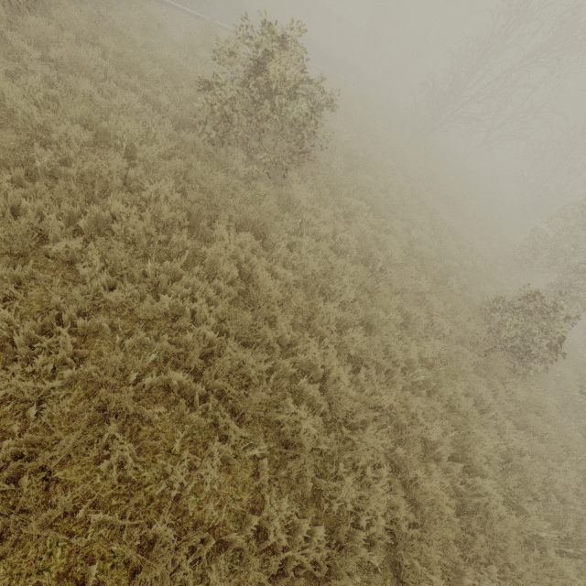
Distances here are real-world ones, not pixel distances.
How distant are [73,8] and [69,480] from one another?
10.4 m

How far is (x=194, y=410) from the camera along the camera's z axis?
3.67 metres

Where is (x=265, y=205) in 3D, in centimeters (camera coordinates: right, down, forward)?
(-57, -185, 620)

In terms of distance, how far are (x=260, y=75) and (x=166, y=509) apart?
8086 millimetres

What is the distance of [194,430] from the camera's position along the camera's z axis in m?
3.62

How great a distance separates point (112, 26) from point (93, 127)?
4791 millimetres

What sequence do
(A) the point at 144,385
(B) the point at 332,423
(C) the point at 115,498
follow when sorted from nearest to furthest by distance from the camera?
(C) the point at 115,498 < (A) the point at 144,385 < (B) the point at 332,423

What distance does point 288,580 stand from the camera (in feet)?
9.78

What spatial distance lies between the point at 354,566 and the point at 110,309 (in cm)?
434

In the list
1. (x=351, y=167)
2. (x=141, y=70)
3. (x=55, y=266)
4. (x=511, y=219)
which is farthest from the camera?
(x=511, y=219)

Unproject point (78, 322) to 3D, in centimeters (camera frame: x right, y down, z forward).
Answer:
(-256, 36, 350)

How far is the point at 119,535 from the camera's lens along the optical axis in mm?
2791

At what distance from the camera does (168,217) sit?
4.88 meters

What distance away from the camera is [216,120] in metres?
6.68

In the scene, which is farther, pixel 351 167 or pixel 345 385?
pixel 351 167

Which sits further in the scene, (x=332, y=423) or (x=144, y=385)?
(x=332, y=423)

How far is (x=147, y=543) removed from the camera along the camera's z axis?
2.85 metres

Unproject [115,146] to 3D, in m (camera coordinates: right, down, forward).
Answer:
(-3.51, -2.92, 5.81)

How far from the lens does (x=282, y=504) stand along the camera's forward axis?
3381 mm

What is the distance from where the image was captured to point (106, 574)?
8.57ft

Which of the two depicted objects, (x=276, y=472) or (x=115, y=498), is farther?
(x=276, y=472)

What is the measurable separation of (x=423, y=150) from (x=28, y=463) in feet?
77.5
